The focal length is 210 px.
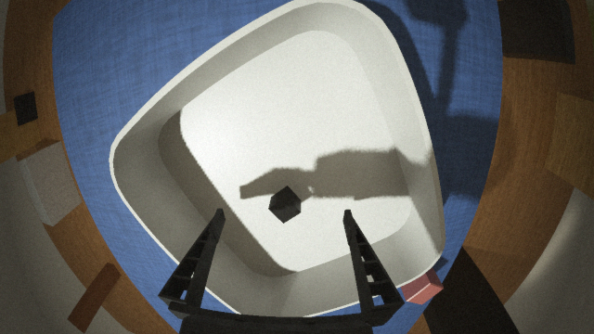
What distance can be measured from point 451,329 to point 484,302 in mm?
381

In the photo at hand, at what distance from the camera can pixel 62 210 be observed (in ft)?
3.574

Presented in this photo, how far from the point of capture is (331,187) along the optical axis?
18.2 centimetres

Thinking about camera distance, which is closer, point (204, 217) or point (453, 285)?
point (204, 217)

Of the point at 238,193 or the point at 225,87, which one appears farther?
the point at 238,193

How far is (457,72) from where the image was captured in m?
0.140

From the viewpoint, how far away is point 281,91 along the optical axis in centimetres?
15.1

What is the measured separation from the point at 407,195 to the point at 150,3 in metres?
0.299

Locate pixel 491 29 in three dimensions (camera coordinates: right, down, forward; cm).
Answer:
(19.4, -13.7, 11.7)

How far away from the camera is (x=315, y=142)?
0.166 metres

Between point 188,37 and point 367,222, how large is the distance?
0.230m

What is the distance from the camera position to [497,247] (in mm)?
1547

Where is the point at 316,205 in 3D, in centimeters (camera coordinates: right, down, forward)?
(1.7, 3.4, 18.9)

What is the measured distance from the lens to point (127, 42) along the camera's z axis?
0.428ft

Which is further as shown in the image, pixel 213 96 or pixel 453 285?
pixel 453 285

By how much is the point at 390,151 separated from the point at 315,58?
0.096 metres

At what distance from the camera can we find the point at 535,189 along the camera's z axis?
1260 millimetres
